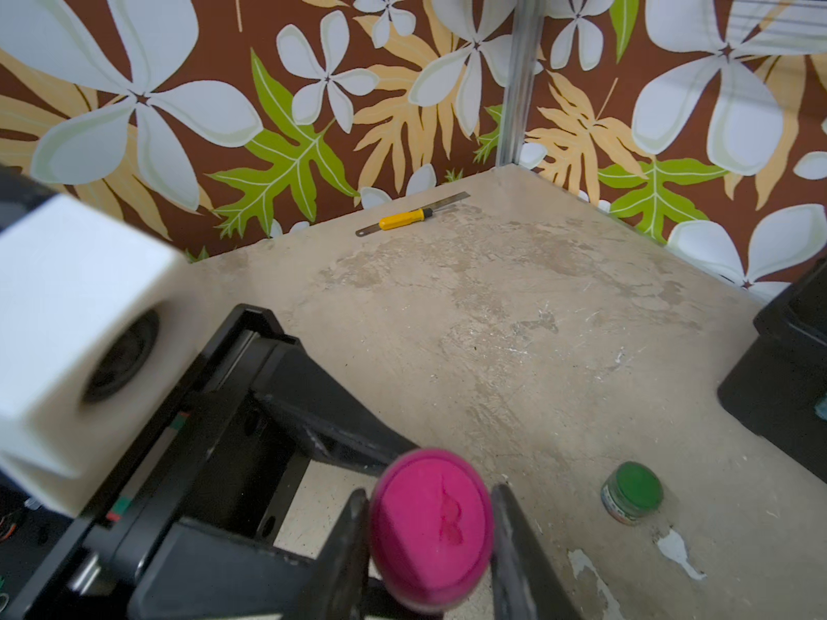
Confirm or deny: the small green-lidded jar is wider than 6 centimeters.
no
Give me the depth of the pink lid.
Close to 8.9 centimeters.
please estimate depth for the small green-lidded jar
I'd estimate 25.6 centimeters.
